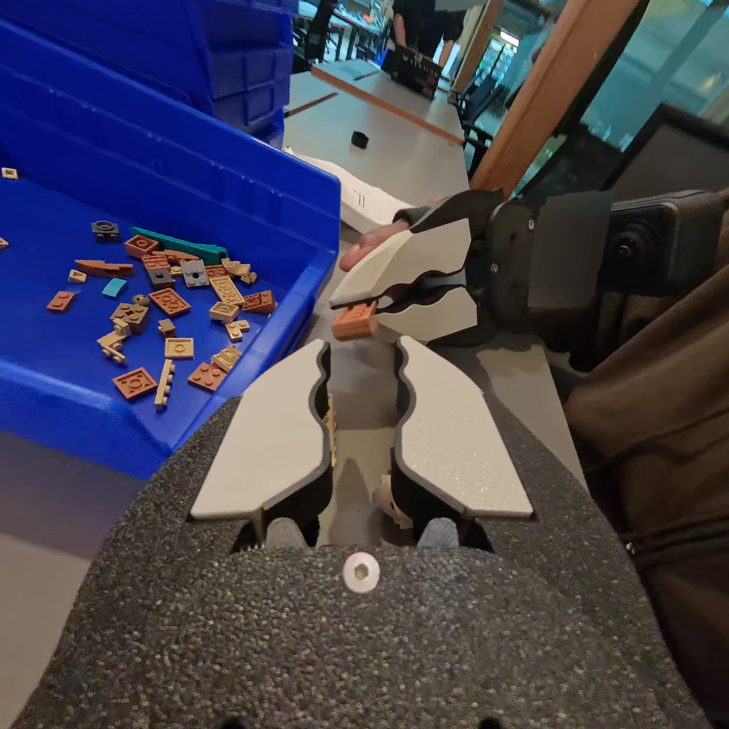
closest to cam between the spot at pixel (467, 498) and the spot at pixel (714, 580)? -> The spot at pixel (467, 498).
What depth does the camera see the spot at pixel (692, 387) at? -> About 236 millimeters.
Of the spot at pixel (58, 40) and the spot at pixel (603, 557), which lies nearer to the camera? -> The spot at pixel (603, 557).
